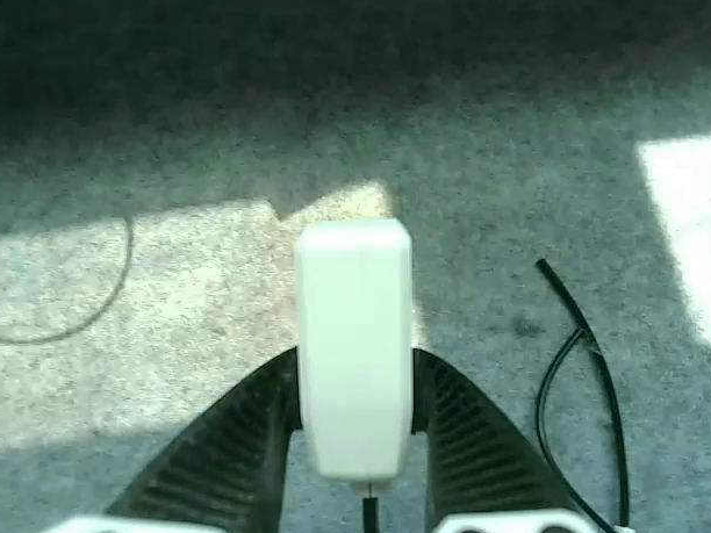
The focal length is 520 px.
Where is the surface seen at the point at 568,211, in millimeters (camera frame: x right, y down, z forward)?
(113, -29, 274)

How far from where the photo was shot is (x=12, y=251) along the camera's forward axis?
0.841ft

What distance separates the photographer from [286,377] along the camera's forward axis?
115mm

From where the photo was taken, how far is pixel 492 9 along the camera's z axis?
292 millimetres

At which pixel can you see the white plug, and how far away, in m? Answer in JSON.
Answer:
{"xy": [357, 302], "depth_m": 0.108}

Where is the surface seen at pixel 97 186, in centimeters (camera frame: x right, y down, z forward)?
(-12.7, -4.0, 26.4)

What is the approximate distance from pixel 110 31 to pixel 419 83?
6.47 inches

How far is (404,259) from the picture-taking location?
0.108 metres

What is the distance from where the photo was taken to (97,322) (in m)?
0.252

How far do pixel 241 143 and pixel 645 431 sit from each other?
24.8 cm

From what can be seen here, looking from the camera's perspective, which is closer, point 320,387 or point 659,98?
point 320,387

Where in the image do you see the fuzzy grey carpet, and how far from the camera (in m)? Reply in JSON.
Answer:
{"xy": [158, 164], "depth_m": 0.267}

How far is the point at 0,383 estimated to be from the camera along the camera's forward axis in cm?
24.5

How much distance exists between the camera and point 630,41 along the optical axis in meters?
0.292

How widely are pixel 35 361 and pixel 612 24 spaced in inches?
13.70

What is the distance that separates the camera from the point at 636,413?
25.5cm

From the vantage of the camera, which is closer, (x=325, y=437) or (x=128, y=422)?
(x=325, y=437)

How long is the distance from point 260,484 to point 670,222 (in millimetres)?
271

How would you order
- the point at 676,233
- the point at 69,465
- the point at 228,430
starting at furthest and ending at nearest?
1. the point at 676,233
2. the point at 69,465
3. the point at 228,430

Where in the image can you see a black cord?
(366,516)
